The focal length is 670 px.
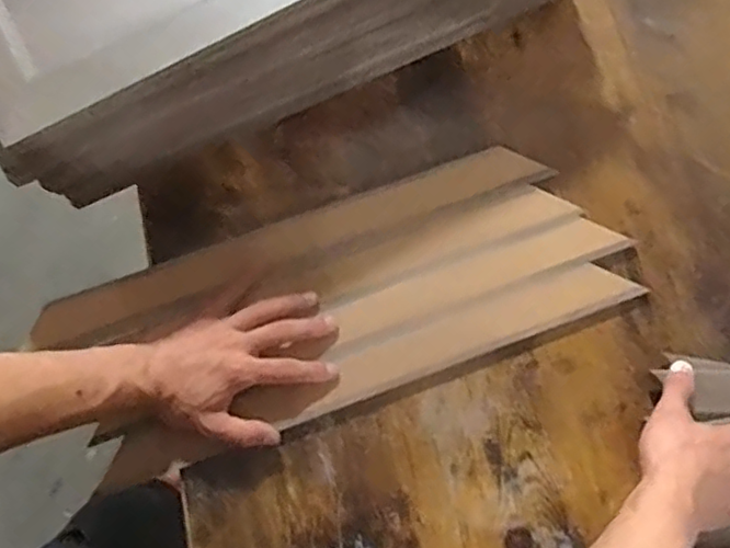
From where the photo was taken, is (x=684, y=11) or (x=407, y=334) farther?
(x=684, y=11)

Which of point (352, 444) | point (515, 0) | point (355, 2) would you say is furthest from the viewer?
point (515, 0)

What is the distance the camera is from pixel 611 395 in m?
0.619

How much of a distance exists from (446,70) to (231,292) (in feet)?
1.007

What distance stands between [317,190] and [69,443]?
0.985 m

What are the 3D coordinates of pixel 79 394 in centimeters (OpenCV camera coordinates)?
(-21.0, 8.8, 49.1)

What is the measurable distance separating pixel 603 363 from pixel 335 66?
368mm

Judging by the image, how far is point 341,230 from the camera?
63.1 centimetres

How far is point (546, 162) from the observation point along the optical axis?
0.664 meters

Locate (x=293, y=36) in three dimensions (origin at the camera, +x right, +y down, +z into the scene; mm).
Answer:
(-57, -190, 535)

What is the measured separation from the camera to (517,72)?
0.677 metres

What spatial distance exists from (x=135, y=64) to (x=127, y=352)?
22.3 cm

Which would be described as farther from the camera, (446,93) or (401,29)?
(446,93)

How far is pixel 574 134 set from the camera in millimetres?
671

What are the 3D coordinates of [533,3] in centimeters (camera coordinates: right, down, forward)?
(16.8, -27.0, 66.7)

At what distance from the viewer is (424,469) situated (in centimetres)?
59.5

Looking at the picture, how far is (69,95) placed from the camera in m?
0.473

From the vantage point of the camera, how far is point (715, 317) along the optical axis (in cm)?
63.6

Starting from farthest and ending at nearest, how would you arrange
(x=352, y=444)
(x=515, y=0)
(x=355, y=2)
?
(x=515, y=0) > (x=352, y=444) > (x=355, y=2)

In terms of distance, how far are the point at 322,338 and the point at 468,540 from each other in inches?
8.67

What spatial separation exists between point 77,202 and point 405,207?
0.299m

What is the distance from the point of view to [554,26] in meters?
0.682
